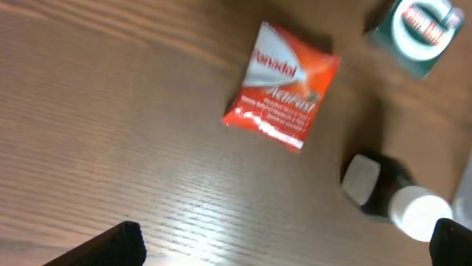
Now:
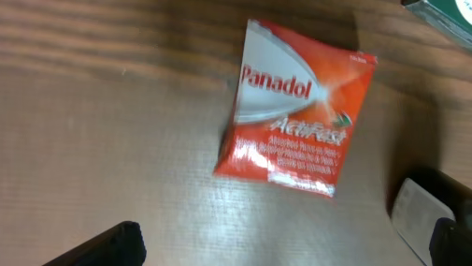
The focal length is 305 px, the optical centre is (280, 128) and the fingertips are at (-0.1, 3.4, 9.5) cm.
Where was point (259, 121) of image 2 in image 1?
[259, 86]
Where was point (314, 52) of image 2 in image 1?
[301, 49]
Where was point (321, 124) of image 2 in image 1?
[299, 96]
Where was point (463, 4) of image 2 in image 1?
[400, 39]
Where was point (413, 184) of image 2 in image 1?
[360, 155]
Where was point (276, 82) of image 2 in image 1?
[274, 63]
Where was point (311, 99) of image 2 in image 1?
[295, 78]
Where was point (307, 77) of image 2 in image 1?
[295, 63]
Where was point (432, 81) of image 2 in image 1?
[380, 90]
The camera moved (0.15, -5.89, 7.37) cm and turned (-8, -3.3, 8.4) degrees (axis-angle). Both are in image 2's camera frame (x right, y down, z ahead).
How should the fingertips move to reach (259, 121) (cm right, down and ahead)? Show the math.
Same point in image 1: (259, 86)
Lens distortion: small
With the camera's turn undone = (259, 86) rotated by (8, 3.3, -8.4) degrees = (267, 44)
Shift in y = 44 − 121 = -77 px
Pixels from centre = 44 − 128 = -84 px
Depth = (focal length × move down − pixels from centre × move ahead) / shift = (305 × (-5.89) − (-84) × 7.37) / (-77) = (-1796.45 − (-619.08)) / (-77) = -1177.37 / (-77) = 15.3 cm
Right of the camera = (x − centre x) × depth / focal length = (259 − 280) × 15.3 / 305 = -1.1 cm
Down from the camera = (y − centre y) × depth / focal length = (121 − 128) × 15.3 / 305 = -0.4 cm
Offset = (right, down, depth) − fingertips = (-1.1, -0.4, 15.3) − (-0.1, 3.4, 9.5) = (-1.0, -3.8, 5.8) cm
Would the fingertips close on that exact spot? no
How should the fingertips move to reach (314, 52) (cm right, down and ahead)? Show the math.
Same point in image 1: (301, 49)
Lens distortion: small
With the camera's turn undone = (301, 49) rotated by (8, 3.3, -8.4) degrees = (304, -3)
Shift in y = -3 − 52 = -55 px
Pixels from centre = -3 − 128 = -131 px
Depth = (focal length × move down − pixels from centre × move ahead) / shift = (305 × (-5.89) − (-131) × 7.37) / (-55) = (-1796.45 − (-965.47)) / (-55) = -830.98 / (-55) = 15.1 cm
Right of the camera = (x − centre x) × depth / focal length = (314 − 280) × 15.1 / 305 = 1.7 cm
Down from the camera = (y − centre y) × depth / focal length = (52 − 128) × 15.1 / 305 = -3.8 cm
Offset = (right, down, depth) − fingertips = (1.7, -3.8, 15.1) − (-0.1, 3.4, 9.5) = (1.8, -7.2, 5.6) cm
Would the fingertips close on that exact spot? no
